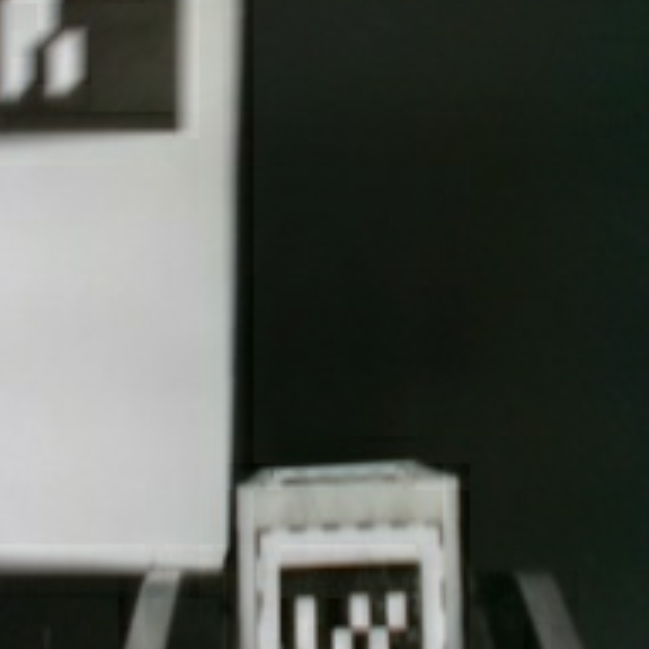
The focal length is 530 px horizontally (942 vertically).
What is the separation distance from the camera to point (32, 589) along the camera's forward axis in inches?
5.24

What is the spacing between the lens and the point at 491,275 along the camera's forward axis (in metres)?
0.11

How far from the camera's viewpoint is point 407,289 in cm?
11.6

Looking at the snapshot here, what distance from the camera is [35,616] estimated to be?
133mm

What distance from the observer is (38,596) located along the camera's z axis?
0.13 meters

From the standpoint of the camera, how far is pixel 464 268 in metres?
0.11

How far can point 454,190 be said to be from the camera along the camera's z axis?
0.11m

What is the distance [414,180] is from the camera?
0.12 m
